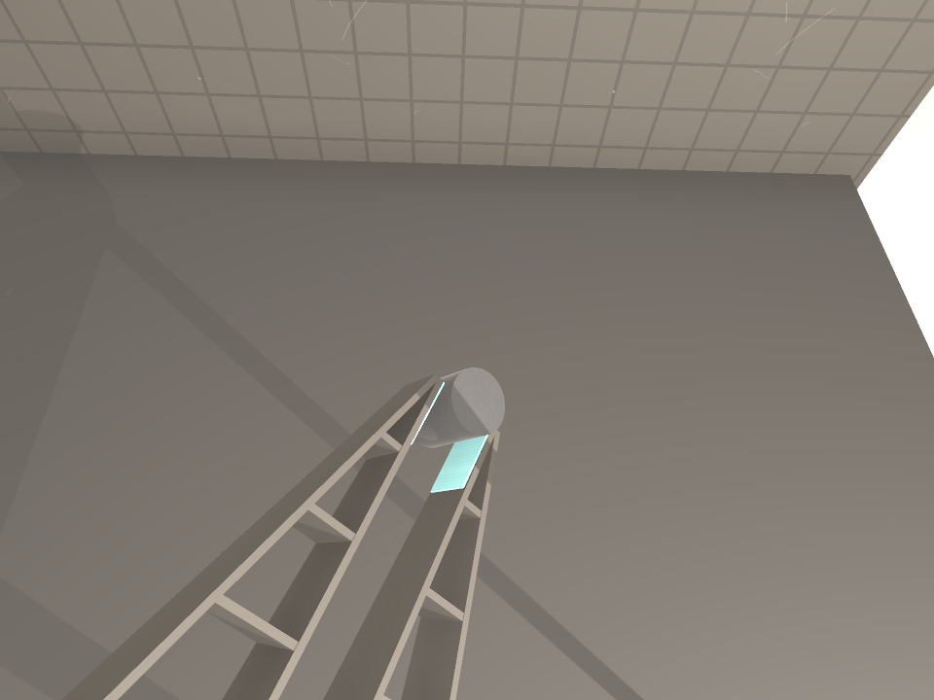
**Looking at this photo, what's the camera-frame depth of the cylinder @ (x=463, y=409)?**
around 0.190 meters

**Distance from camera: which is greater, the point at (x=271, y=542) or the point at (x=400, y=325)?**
the point at (x=400, y=325)

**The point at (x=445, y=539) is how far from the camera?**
around 0.179 meters

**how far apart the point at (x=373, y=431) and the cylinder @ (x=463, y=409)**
around 0.028 meters

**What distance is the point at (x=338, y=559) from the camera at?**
around 0.160 meters

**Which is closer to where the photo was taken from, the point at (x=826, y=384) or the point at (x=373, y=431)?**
the point at (x=373, y=431)

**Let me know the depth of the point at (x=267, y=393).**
around 0.332 meters

